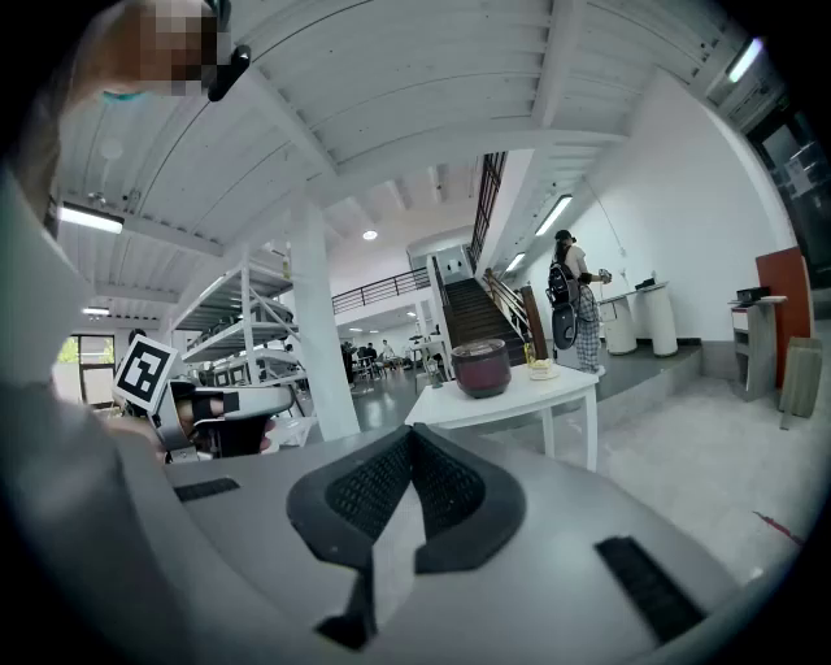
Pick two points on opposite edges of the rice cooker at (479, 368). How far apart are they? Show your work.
Actual size ~ 22.9 cm
Edges: (455, 373), (509, 364)
Size in the image = sqrt((509 - 455)**2 + (373 - 364)**2) = 55 px
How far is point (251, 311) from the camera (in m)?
1.300
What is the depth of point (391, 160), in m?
1.413
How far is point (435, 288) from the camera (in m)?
3.329
